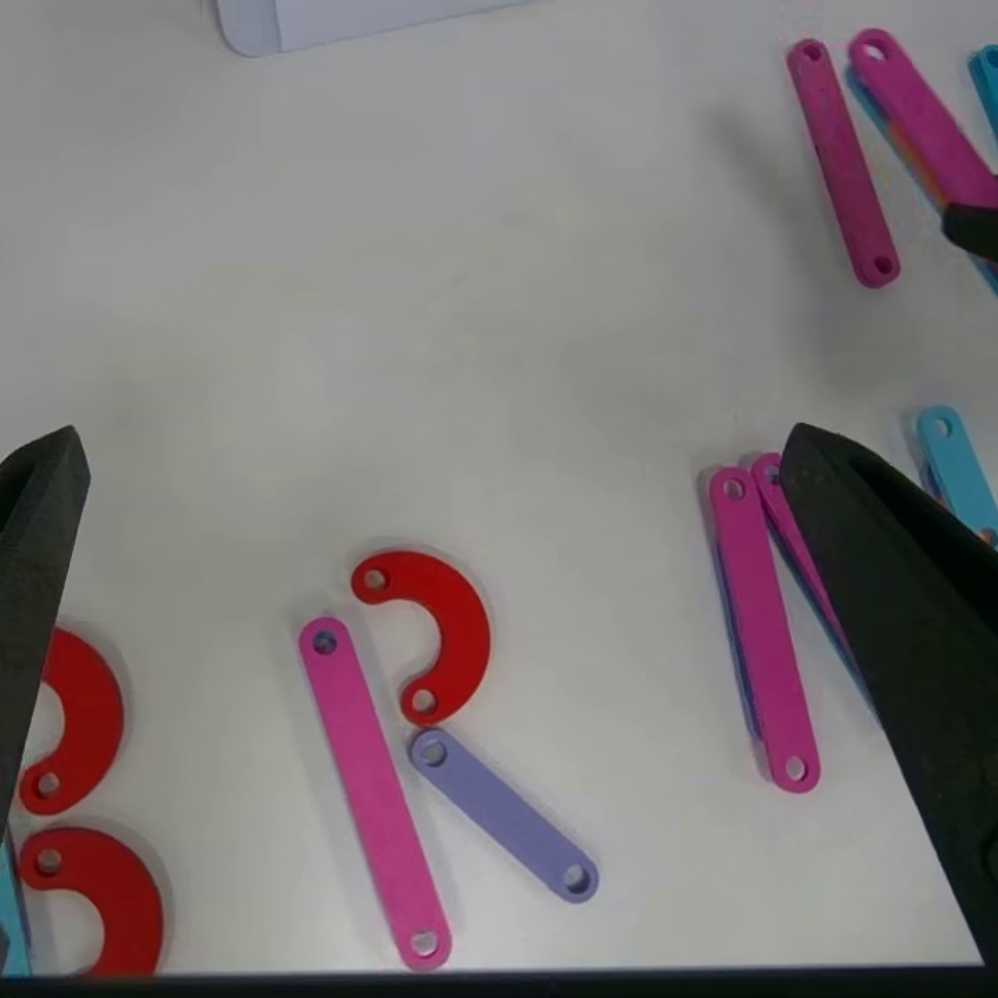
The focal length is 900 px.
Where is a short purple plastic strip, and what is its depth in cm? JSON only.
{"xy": [451, 767], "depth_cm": 33.9}
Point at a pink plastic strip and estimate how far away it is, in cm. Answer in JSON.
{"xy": [327, 649], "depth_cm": 34.4}
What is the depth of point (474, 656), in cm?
35.0
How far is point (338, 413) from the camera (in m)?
0.370
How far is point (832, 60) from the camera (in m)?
0.434
